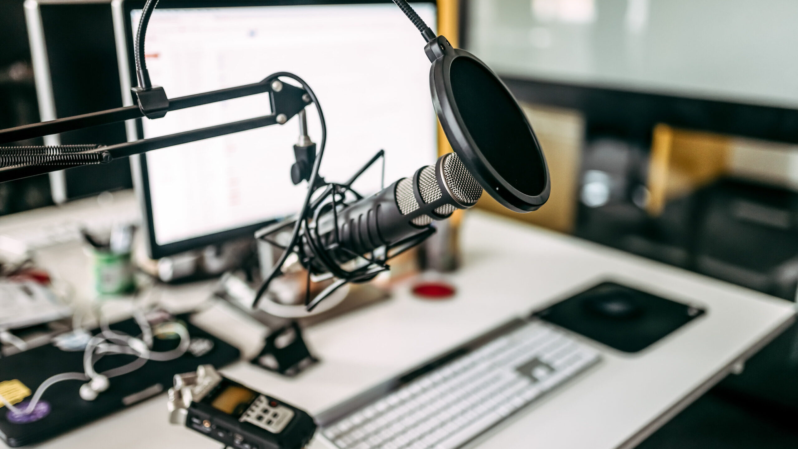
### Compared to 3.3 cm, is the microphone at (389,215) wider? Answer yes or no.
yes

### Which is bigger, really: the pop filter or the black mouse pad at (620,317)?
black mouse pad

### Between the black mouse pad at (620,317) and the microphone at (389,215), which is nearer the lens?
microphone

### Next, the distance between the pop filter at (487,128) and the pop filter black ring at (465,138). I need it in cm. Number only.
4.5

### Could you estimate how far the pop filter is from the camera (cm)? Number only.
72.0

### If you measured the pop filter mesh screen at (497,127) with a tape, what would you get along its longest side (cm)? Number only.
13.3

